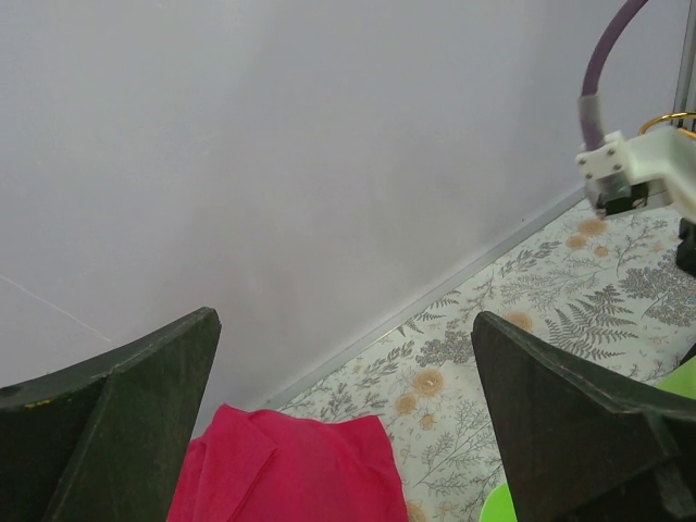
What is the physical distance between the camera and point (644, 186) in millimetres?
224

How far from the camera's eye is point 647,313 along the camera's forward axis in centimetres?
52.2

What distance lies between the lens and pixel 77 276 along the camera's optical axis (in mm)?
436

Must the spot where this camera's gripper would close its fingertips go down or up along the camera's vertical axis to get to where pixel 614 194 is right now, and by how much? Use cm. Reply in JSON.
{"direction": "up", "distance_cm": 5.9}

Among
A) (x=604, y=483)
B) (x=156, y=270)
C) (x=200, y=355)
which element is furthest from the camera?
(x=156, y=270)

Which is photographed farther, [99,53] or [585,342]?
[585,342]

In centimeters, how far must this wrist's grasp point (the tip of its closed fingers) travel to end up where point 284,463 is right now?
33.2

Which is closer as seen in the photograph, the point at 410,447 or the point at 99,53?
the point at 99,53

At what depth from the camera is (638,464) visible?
6.4 centimetres

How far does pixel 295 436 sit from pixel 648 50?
76.4 cm

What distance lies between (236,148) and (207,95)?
2.33 inches

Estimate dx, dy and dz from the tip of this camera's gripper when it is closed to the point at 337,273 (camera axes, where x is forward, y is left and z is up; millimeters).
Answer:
(440, 14, 10)

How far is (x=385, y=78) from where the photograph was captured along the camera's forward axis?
18.93 inches

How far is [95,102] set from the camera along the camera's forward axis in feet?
1.217

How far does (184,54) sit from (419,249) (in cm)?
39.8

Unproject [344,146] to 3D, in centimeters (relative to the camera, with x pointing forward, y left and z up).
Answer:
(49.8, 0.8, 14.2)

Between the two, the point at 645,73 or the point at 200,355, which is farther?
the point at 645,73

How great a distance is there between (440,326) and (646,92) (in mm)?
529

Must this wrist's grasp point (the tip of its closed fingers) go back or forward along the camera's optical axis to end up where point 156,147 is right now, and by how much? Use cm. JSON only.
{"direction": "forward", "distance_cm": 26.1}

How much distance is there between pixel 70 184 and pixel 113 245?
73 mm

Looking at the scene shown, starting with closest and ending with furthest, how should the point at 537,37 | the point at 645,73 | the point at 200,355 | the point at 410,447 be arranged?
the point at 200,355
the point at 410,447
the point at 537,37
the point at 645,73

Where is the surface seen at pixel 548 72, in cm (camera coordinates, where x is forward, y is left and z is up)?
(58.2, -27.6, 27.1)

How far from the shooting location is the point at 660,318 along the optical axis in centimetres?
51.3

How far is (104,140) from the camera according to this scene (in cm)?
38.8

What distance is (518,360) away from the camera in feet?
0.361

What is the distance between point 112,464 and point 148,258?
41.6 centimetres

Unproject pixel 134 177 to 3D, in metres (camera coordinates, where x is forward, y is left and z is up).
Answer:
(0.415, 0.214, 0.088)
